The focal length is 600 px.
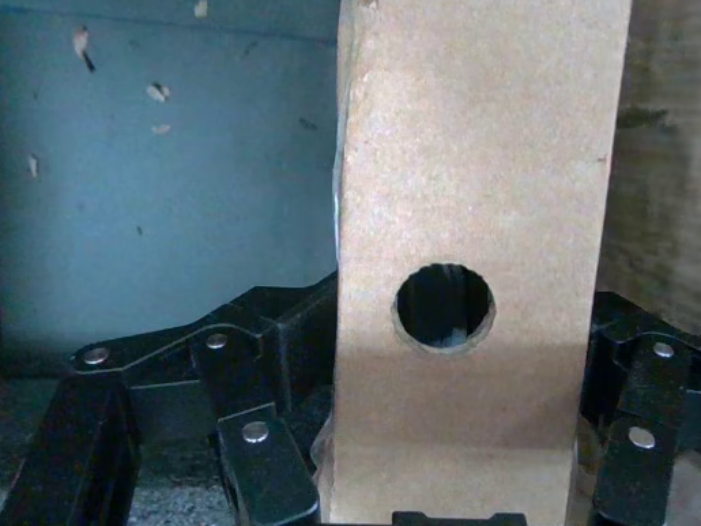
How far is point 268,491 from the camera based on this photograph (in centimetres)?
8.0

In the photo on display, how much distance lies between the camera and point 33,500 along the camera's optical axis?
79 millimetres

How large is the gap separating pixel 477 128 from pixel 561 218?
0.079 ft

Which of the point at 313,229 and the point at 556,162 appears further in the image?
the point at 313,229

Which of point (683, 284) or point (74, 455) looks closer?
point (74, 455)

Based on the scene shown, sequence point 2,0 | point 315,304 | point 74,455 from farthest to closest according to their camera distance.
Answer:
point 2,0 → point 315,304 → point 74,455

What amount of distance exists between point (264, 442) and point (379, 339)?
1.53 inches

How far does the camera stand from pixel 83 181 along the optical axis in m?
0.289

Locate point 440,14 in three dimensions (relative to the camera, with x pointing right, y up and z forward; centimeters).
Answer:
(1.6, 4.5, 10.6)

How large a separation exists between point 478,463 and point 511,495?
0.010 meters

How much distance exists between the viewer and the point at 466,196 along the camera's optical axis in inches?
4.44

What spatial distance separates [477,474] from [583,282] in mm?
46

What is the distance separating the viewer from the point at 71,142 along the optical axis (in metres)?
0.283

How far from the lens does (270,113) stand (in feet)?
0.931

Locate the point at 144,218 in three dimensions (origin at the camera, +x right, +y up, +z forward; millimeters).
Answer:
(-99, 22, 296)

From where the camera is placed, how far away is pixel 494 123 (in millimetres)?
109

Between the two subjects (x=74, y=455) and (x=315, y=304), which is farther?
(x=315, y=304)

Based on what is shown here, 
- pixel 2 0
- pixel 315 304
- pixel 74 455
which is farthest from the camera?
pixel 2 0

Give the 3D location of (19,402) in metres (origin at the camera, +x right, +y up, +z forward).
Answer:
(-0.151, -0.064, 0.286)

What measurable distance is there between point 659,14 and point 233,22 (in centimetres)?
18.3

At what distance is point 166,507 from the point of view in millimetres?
236

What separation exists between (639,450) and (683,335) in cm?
3.9

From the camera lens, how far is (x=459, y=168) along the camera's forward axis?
0.112 meters
